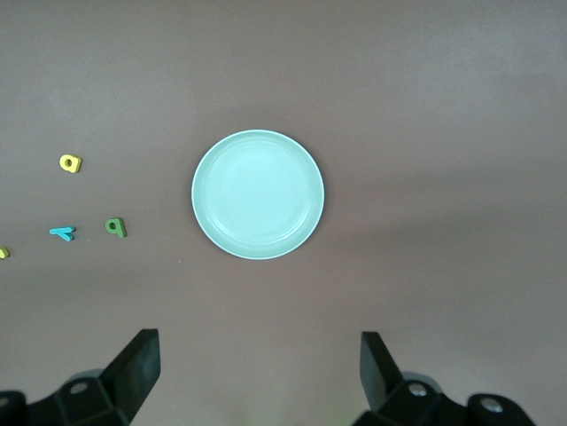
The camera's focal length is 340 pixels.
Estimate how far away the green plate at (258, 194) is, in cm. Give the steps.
Actual span ≈ 20.1 cm
Opposite edges: (190, 194), (324, 194)
Apparent span = 324 − 190 = 134 px
Distance = focal length × actual span ÷ apparent span = 340 × 20.1 ÷ 134 = 51.0 cm
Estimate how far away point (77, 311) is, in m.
0.58
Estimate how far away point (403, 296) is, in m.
0.59
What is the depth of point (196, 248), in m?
0.56
